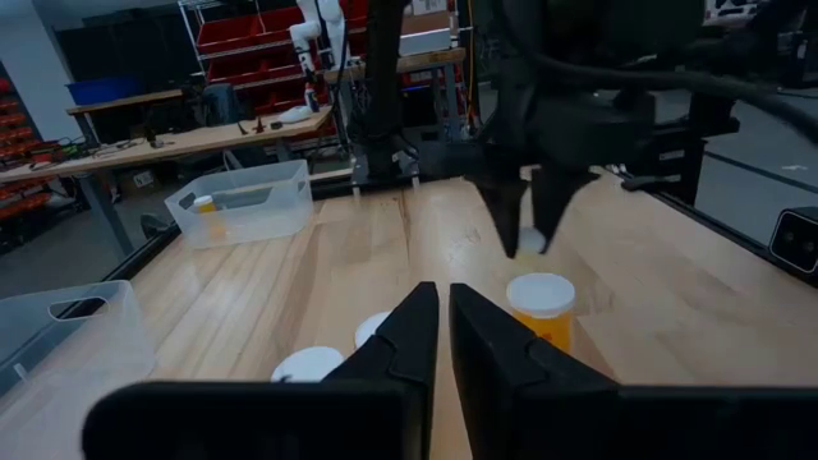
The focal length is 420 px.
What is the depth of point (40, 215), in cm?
355.7
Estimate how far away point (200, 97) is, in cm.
277.1
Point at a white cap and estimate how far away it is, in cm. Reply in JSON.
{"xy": [541, 293], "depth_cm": 28.7}
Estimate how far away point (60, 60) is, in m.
3.78
